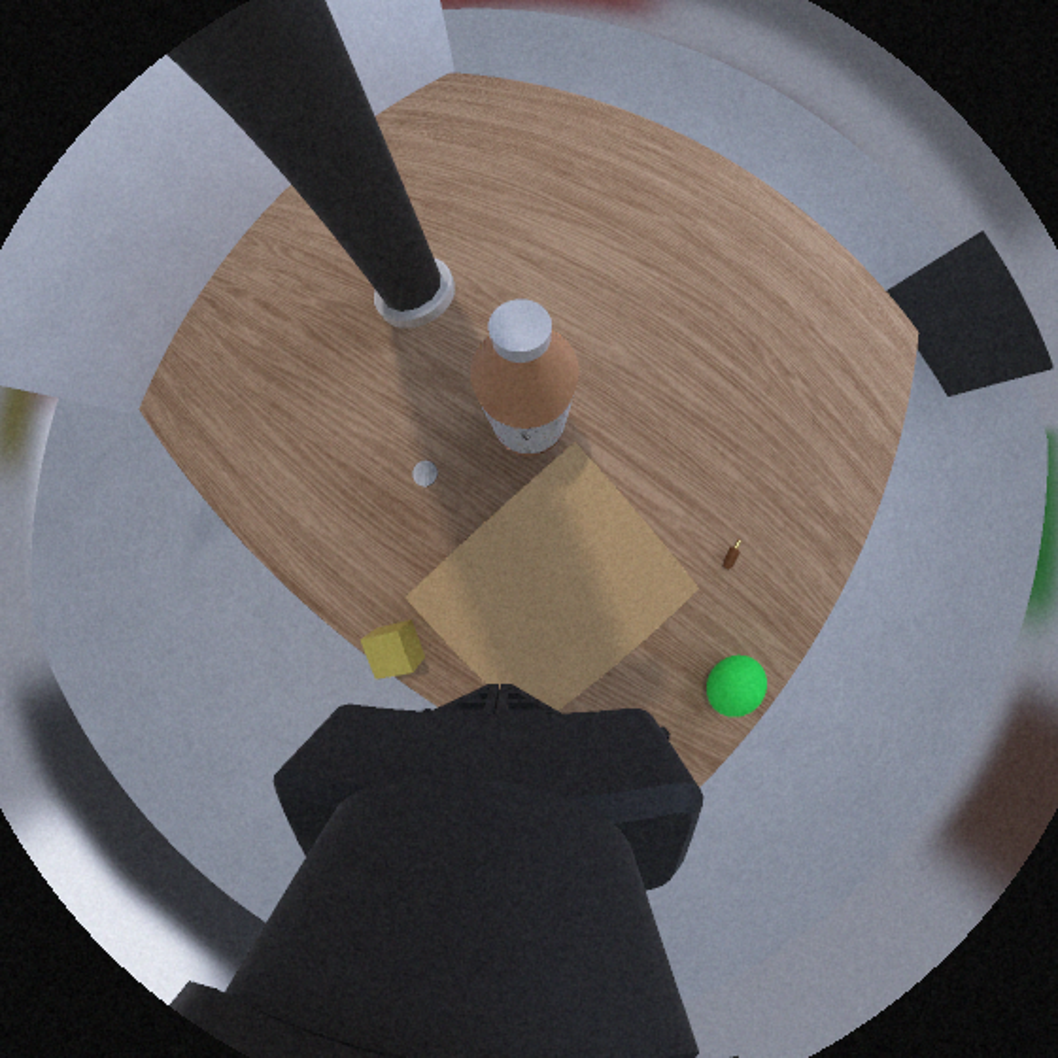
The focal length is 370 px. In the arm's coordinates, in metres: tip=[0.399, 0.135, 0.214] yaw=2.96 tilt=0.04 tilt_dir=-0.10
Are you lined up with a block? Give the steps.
Block: pixel (393, 650)
Going straight down, the gripper lands at: (520, 593)
Error right in the picture ≈ -0.119 m
Error up in the picture ≈ -0.053 m
Picture right, in the arm's axes = (cos(yaw), sin(yaw)) = (cos(2.96), sin(2.96)) = (-0.984, 0.181)
Picture up, in the arm's axes = (-sin(yaw), cos(yaw)) = (-0.181, -0.984)
Move = error right × picture right + error up × picture up = -0.119 × (-0.984, 0.181) + (-0.053) × (-0.181, -0.984) = (0.127, 0.031) m
Goal = tip + move = (0.399, 0.135) + (0.127, 0.031) = (0.526, 0.166) m
Length of the move = √(0.127² + 0.031²) = 0.131 m
Lined up (within 0.02 m)? 0.131 ≥ 0.02, so no
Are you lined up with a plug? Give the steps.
Plug: pixel (732, 554)
Going straight down, the gripper lands at: (520, 593)
Error right in the picture ≈ 0.213 m
Error up in the picture ≈ 0.028 m
Picture right, in the arm's axes = (cos(yaw), sin(yaw)) = (cos(2.96), sin(2.96)) = (-0.984, 0.181)
Picture up, in the arm's axes = (-sin(yaw), cos(yaw)) = (-0.181, -0.984)
Move = error right × picture right + error up × picture up = 0.213 × (-0.984, 0.181) + 0.028 × (-0.181, -0.984) = (-0.215, 0.011) m
Goal = tip + move = (0.399, 0.135) + (-0.215, 0.011) = (0.184, 0.146) m
Length of the move = √((-0.215)² + 0.011²) = 0.215 m
Lined up (within 0.02 m)? 0.215 ≥ 0.02, so no
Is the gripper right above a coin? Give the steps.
Coin: pixel (426, 473)
Going straight down, the gripper lands at: (520, 593)
Error right in the picture ≈ -0.093 m
Error up in the picture ≈ 0.112 m
Picture right, in the arm's axes = (cos(yaw), sin(yaw)) = (cos(2.96), sin(2.96)) = (-0.984, 0.181)
Picture up, in the arm's axes = (-sin(yaw), cos(yaw)) = (-0.181, -0.984)
Move = error right × picture right + error up × picture up = -0.093 × (-0.984, 0.181) + 0.112 × (-0.181, -0.984) = (0.071, -0.127) m
Goal = tip + move = (0.399, 0.135) + (0.071, -0.127) = (0.470, 0.008) m
Length of the move = √(0.071² + (-0.127)²) = 0.145 m
Lined up (within 0.02 m)? 0.145 ≥ 0.02, so no
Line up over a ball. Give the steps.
Ball: pixel (735, 686)
Going straight down, the gripper lands at: (520, 593)
Error right in the picture ≈ 0.206 m
Error up in the picture ≈ -0.095 m
Picture right, in the arm's axes = (cos(yaw), sin(yaw)) = (cos(2.96), sin(2.96)) = (-0.984, 0.181)
Picture up, in the arm's axes = (-sin(yaw), cos(yaw)) = (-0.181, -0.984)
Move = error right × picture right + error up × picture up = 0.206 × (-0.984, 0.181) + (-0.095) × (-0.181, -0.984) = (-0.186, 0.131) m
Goal = tip + move = (0.399, 0.135) + (-0.186, 0.131) = (0.213, 0.266) m
Length of the move = √((-0.186)² + 0.131²) = 0.228 m
Lined up before the move (within 0.02 m)? 0.228 ≥ 0.02, so no
